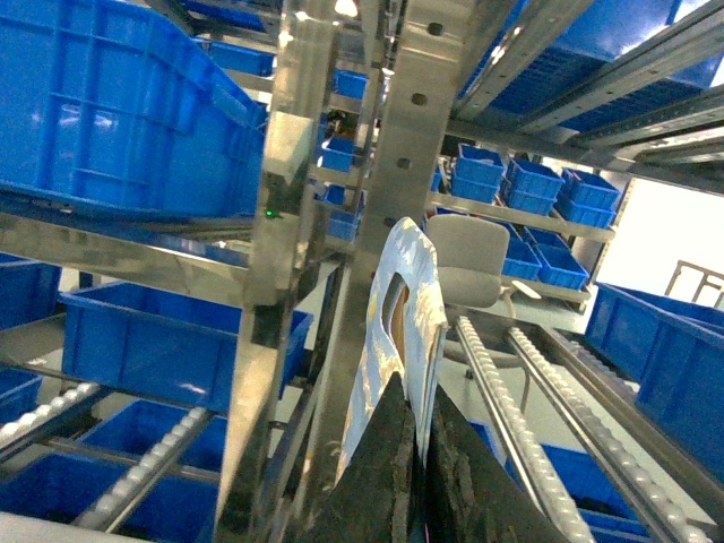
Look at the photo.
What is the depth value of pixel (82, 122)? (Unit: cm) 37 centimeters.
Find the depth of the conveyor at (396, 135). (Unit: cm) 39 centimeters.
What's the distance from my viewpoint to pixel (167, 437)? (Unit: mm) 814 millimeters.
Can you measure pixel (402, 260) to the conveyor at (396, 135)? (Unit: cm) 29 centimeters.
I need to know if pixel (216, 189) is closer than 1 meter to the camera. Yes.
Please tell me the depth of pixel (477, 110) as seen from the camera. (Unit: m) 0.88 meters.
